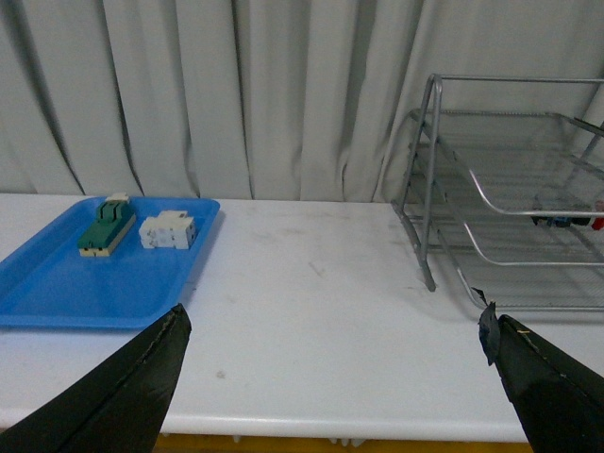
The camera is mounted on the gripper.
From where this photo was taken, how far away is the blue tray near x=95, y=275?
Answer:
Around 21.7 in
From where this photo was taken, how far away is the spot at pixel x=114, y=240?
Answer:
Around 24.5 in
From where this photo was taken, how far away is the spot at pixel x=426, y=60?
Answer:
Around 23.6 in
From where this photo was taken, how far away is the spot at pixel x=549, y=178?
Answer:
Around 27.6 in
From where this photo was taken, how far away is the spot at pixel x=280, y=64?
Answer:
Around 23.7 in
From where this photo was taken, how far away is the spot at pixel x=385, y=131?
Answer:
Around 26.5 in
